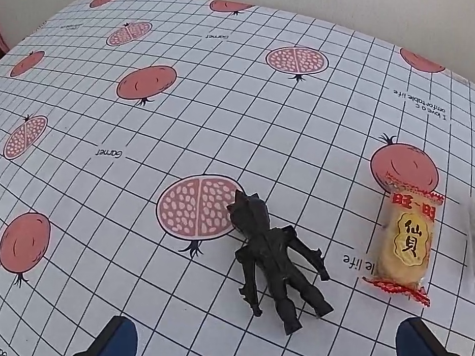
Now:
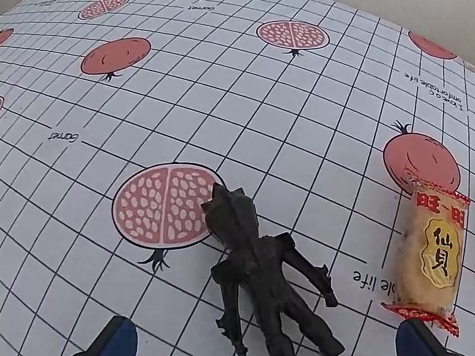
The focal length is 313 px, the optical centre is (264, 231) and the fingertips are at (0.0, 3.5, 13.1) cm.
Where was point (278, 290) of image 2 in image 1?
[284, 267]
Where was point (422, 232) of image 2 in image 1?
[395, 223]
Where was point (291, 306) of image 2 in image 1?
[294, 279]
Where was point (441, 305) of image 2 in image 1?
[411, 279]
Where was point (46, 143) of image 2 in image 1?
[94, 158]
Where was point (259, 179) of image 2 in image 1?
[270, 186]
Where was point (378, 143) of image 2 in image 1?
[366, 154]
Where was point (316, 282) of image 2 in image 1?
[313, 262]
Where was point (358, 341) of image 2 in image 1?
[347, 308]
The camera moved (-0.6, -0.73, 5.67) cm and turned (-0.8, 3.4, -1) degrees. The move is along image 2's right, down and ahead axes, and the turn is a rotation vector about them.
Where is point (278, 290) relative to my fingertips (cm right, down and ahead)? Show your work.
In image 1: (284, 267)
Lens distortion: small
Corrected for the turn = (284, 267) rotated by (0.8, -3.4, 1) degrees = (265, 263)
Shift in y = 263 - 290 = -27 px
Pixels from centre = 263 - 231 = 32 px
Depth = (focal length * move down - pixels from centre * move ahead) / shift = (313 * (-0.73) - 32 * 5.67) / (-27) = (-228.49 - 181.44) / (-27) = -409.93 / (-27) = 15.2 cm
Right of the camera = (x - centre x) * depth / focal length = (278 - 264) * 15.2 / 313 = 0.7 cm
Down from the camera = (y - centre y) * depth / focal length = (290 - 231) * 15.2 / 313 = 2.9 cm
Offset = (right, down, depth) - fingertips = (0.7, 2.9, 15.2) - (0.0, 3.5, 13.1) = (0.7, -0.6, 2.1) cm
If I closed now, would that point be between the fingertips? no
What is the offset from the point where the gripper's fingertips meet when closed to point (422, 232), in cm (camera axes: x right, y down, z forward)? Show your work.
In image 1: (395, 223)
Lens distortion: too large to triangulate
Depth: about 15.6 cm
Right of the camera: about 8.6 cm
Down from the camera: about 0.1 cm
Offset = (right, down, depth) - fingertips = (8.6, 0.1, 15.6) - (0.0, 3.5, 13.1) = (8.6, -3.4, 2.5) cm
If I closed now, would that point be between the fingertips? no
